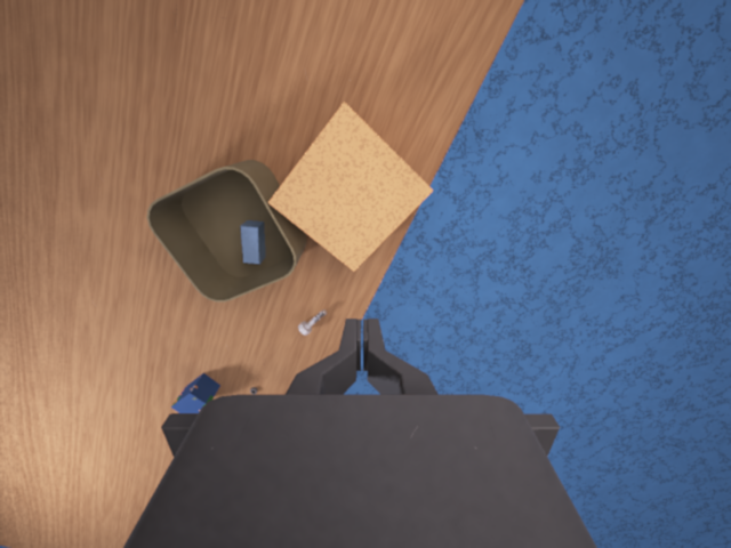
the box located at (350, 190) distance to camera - 383 mm
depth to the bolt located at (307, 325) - 552 mm
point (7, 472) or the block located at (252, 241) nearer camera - the block located at (252, 241)
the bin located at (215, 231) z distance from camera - 491 mm
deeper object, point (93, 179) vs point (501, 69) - point (501, 69)
